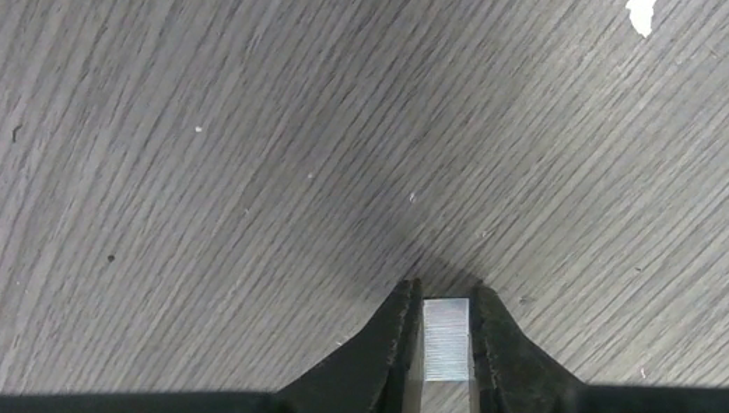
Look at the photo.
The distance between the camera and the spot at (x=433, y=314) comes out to 151 millimeters.
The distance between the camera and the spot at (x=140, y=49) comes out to 133 millimeters.
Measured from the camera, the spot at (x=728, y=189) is 127 millimeters away.
